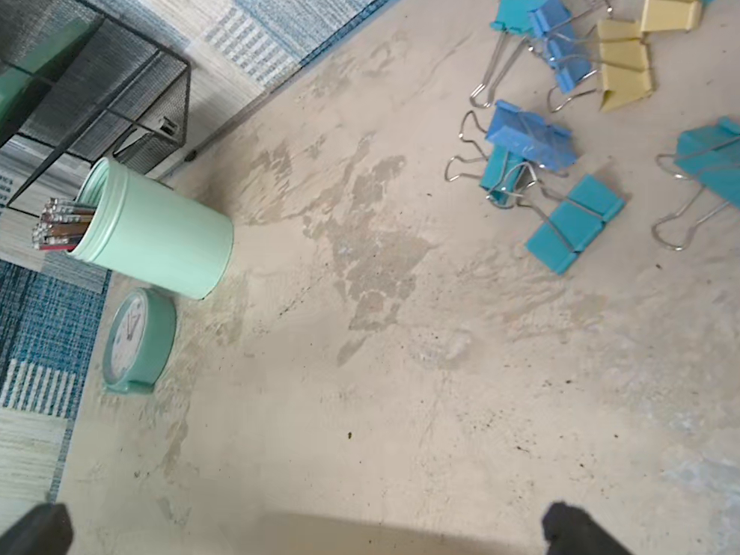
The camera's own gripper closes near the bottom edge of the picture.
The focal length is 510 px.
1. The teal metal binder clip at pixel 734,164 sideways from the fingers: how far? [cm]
Maybe 20.0 cm right.
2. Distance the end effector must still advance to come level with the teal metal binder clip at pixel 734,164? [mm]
168 mm from the fingertips.
